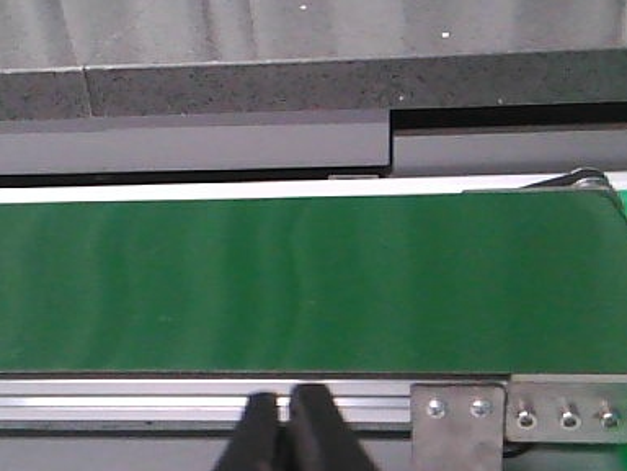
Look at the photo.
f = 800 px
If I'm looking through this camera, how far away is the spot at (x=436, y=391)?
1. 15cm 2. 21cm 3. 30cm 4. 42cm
3
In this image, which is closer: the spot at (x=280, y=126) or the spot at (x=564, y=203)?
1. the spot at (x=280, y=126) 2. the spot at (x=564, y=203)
2
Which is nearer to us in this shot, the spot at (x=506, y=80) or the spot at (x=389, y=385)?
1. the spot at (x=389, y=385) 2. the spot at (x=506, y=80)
1
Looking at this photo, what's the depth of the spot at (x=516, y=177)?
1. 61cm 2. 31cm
1
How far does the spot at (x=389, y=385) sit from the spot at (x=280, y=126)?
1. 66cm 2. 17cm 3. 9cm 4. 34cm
4
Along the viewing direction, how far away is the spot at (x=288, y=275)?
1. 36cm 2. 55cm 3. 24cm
1
